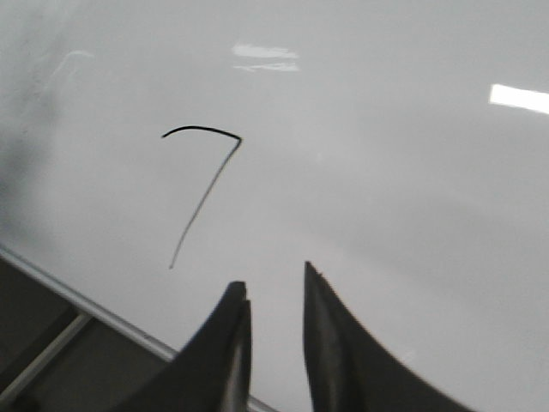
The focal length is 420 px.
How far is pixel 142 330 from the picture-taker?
0.50 meters

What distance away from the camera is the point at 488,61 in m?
0.29

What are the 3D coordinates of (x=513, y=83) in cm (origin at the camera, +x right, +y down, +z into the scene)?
(16.0, -7.5, 28.3)

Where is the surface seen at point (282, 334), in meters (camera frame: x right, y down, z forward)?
(0.010, 0.131, 0.401)

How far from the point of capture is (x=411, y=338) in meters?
0.34

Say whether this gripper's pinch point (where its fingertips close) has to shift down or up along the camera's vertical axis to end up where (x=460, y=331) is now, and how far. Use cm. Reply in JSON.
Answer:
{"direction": "down", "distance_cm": 7.0}

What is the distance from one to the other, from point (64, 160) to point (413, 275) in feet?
1.42

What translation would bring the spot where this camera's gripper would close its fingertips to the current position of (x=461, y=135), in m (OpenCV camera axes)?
(0.131, -0.075, 0.186)

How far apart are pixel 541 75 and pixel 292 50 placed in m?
0.18

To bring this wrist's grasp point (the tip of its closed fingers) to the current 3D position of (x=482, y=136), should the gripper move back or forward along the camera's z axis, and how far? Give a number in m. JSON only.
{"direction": "forward", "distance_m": 0.179}

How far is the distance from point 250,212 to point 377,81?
0.540 ft

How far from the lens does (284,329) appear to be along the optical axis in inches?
15.74

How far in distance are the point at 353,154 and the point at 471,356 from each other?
176mm

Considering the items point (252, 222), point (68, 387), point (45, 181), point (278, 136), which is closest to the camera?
point (278, 136)

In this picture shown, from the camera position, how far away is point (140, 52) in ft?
1.48

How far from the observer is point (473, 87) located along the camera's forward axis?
29.5 cm

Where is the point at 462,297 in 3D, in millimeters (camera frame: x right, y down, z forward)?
(141, 75, 315)

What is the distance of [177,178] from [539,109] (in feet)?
1.06

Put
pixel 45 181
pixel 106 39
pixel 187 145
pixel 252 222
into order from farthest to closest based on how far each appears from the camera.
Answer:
pixel 45 181 → pixel 106 39 → pixel 187 145 → pixel 252 222

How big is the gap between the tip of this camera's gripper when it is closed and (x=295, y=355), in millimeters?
305

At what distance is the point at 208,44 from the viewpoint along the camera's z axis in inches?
15.84

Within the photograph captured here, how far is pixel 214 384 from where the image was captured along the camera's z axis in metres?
0.07

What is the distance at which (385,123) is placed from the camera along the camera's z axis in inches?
12.89

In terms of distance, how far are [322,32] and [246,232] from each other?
0.19 m

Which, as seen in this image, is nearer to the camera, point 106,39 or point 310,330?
point 310,330

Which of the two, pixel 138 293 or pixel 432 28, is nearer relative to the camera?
pixel 432 28

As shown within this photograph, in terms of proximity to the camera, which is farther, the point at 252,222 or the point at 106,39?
the point at 106,39
